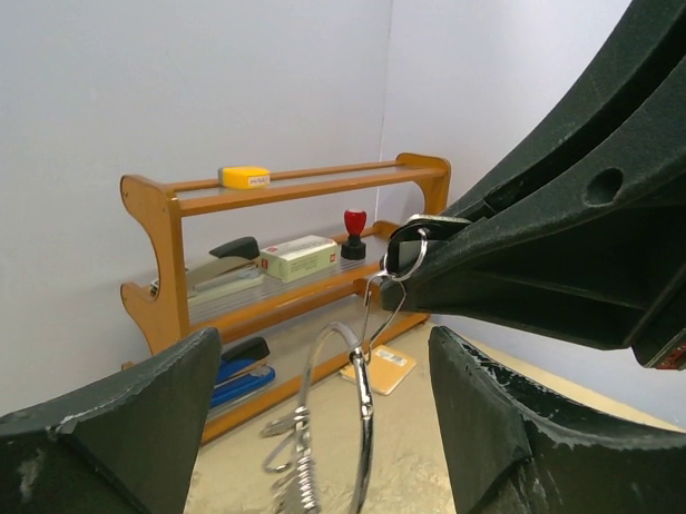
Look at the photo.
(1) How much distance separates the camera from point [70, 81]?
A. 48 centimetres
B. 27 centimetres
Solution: A.
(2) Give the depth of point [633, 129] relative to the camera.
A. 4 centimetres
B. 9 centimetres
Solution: B.
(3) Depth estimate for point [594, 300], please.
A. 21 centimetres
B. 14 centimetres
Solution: B.
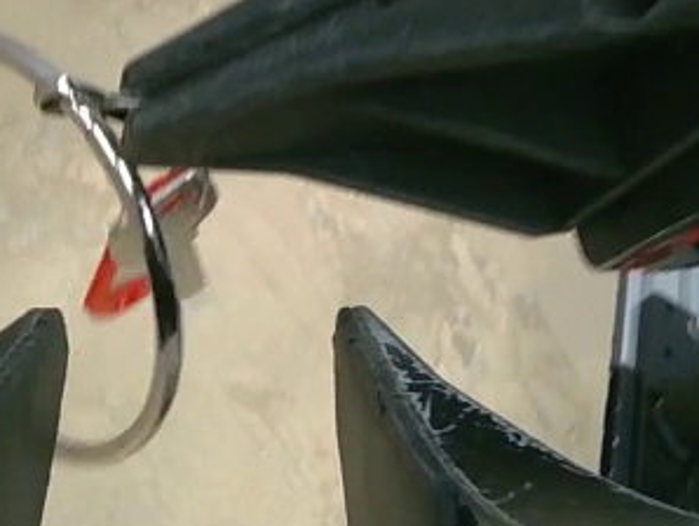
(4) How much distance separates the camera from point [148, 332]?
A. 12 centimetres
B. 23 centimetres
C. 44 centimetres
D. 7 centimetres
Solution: C.
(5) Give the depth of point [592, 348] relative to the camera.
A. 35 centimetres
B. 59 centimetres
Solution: B.
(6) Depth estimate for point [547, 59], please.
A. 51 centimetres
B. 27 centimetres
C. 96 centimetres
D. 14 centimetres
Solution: D.
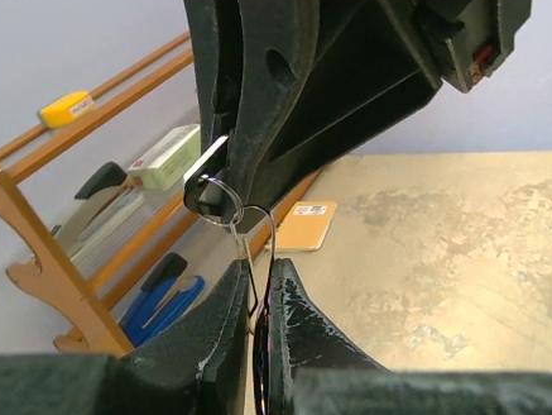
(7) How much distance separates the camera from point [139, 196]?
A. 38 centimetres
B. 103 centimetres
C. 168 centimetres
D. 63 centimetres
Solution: D.
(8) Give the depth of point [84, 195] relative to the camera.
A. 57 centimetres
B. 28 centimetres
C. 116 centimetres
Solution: A.
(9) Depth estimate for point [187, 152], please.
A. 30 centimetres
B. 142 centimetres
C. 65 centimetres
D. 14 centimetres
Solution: C.
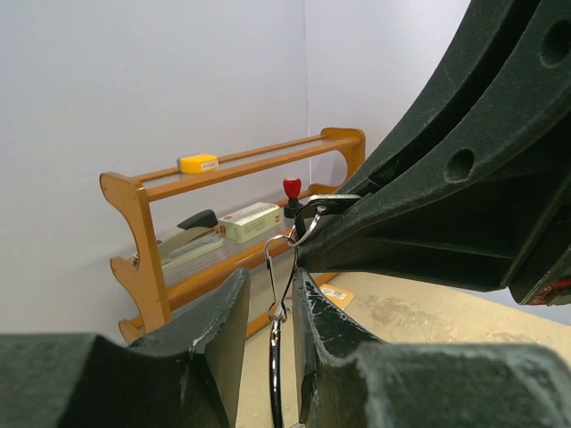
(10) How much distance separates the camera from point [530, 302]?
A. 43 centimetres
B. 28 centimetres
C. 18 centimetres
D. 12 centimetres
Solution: D.
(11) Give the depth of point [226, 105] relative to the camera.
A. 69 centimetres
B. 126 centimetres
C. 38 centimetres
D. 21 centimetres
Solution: A.
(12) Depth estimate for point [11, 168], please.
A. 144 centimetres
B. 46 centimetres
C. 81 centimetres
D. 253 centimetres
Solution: B.
